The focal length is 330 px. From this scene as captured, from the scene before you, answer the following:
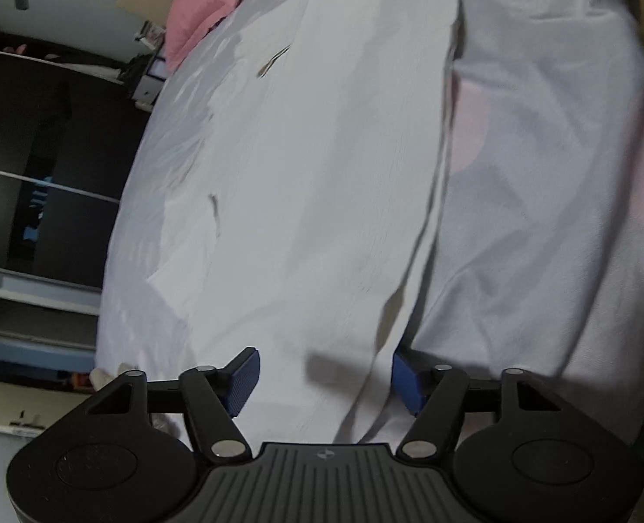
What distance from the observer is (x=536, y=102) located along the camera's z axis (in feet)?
0.365

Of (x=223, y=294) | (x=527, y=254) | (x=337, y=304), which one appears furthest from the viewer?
(x=223, y=294)

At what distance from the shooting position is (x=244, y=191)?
0.844 feet

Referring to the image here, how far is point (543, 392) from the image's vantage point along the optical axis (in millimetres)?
70

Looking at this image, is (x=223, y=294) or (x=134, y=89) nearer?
(x=223, y=294)

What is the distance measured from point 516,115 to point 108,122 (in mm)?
2584

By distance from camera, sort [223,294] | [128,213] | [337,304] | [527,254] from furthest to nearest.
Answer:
[128,213]
[223,294]
[337,304]
[527,254]

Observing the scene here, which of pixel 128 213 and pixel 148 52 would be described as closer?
pixel 128 213

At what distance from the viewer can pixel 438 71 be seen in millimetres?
149

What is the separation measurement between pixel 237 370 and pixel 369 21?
26.0 centimetres

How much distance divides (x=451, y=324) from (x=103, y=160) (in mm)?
2532

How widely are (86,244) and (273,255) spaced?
239.7 centimetres

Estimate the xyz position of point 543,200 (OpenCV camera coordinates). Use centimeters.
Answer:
(8.7, -2.5, 10.5)

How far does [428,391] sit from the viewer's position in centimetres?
9.5

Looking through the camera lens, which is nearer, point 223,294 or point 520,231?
point 520,231

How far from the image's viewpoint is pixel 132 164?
80.10 inches

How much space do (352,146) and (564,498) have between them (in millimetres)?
184

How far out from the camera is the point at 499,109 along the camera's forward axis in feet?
0.408

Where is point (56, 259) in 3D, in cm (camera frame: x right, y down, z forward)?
(-191.6, -4.5, 176.6)

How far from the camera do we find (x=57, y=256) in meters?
1.768

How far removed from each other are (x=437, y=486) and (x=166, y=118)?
1072 mm

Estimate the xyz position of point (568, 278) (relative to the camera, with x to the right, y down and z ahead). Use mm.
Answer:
(88, 5, 92)

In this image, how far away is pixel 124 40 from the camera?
155.7cm
